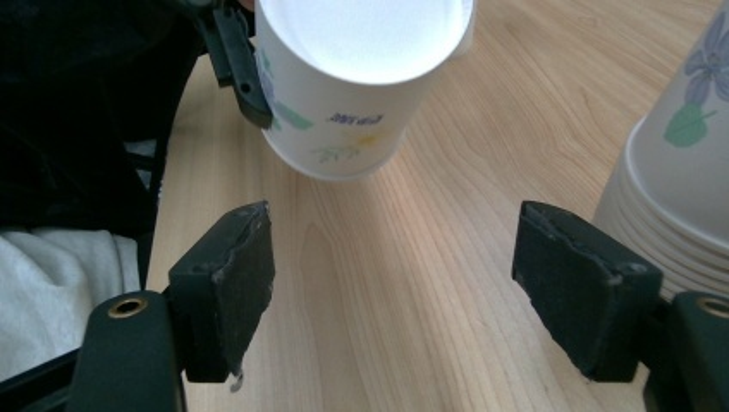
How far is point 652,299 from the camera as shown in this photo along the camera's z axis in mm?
65

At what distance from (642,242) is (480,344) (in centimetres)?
9.4

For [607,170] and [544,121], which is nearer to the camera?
[607,170]

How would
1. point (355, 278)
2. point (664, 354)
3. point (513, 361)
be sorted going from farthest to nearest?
point (355, 278), point (513, 361), point (664, 354)

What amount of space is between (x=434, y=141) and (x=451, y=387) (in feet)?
0.56

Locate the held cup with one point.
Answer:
(361, 78)

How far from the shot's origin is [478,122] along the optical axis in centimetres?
28.6

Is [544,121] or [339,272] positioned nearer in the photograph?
[339,272]

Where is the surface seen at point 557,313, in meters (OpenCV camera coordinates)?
(0.042, 0.023, 0.080)

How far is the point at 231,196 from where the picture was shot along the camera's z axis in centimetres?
29.9

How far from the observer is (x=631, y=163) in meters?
0.12

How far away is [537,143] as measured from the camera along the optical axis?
26.1 cm

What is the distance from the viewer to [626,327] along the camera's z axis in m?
0.07

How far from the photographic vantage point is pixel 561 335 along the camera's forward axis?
0.08 metres

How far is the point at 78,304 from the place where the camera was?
244 millimetres

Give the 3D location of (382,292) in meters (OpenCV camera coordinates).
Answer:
(0.011, 0.051, 0.220)

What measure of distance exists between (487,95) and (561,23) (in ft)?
0.38

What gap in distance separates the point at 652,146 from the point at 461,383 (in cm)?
13.1
